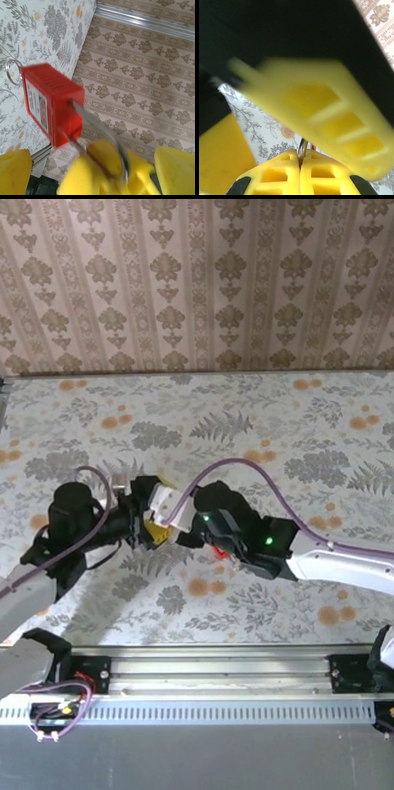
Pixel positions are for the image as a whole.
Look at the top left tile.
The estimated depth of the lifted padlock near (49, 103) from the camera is 8.7 cm.
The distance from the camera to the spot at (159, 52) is 80.3 cm.
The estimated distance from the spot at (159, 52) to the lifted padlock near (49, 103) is 82.4 cm.
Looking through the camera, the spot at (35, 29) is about 33.1 cm away.
